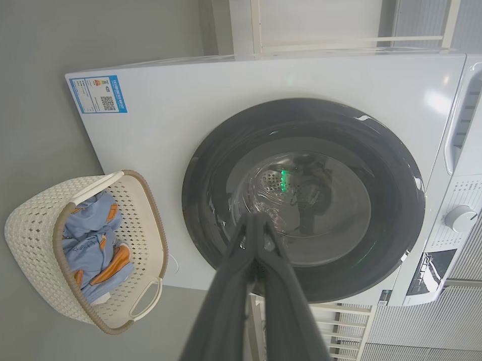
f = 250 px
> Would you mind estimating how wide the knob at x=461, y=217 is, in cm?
about 5.4 cm
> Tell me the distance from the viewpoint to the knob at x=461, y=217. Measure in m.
about 0.457 m
